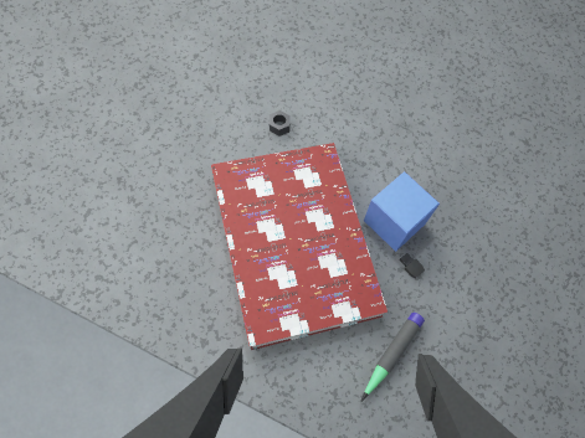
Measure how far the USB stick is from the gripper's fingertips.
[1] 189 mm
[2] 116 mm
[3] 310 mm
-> [3] 310 mm
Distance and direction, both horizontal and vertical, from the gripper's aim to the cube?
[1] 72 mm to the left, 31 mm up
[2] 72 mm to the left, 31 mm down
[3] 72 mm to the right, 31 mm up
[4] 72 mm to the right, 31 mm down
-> [3] 72 mm to the right, 31 mm up
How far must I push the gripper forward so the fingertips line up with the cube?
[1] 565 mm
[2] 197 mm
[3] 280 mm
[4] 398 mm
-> [3] 280 mm
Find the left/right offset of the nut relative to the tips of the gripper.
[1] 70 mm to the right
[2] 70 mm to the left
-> [2] 70 mm to the left
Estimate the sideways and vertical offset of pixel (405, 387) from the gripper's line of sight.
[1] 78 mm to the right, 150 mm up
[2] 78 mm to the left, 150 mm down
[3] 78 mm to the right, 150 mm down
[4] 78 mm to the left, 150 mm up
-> [3] 78 mm to the right, 150 mm down
